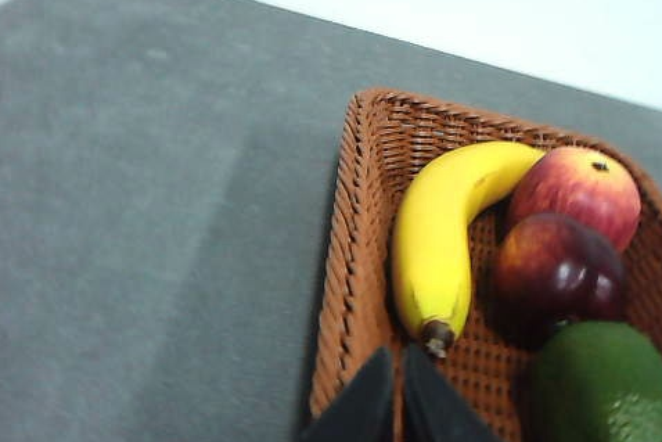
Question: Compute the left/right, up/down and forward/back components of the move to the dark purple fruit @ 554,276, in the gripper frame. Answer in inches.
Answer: 3 in to the right; 2 in down; 6 in forward

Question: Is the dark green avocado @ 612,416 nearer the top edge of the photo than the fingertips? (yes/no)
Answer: no

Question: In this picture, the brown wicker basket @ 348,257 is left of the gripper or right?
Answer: left

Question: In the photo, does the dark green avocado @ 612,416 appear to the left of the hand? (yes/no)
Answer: no

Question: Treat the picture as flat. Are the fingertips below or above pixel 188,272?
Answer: below

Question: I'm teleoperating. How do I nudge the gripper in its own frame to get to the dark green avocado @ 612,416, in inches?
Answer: 3 in to the right; 3 in down; 3 in forward

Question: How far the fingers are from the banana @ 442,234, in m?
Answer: 0.18 m

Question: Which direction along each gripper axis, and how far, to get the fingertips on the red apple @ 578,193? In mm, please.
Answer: 94 mm to the right; 35 mm down; 210 mm forward

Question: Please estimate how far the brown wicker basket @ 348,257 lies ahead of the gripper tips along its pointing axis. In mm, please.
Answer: 118 mm

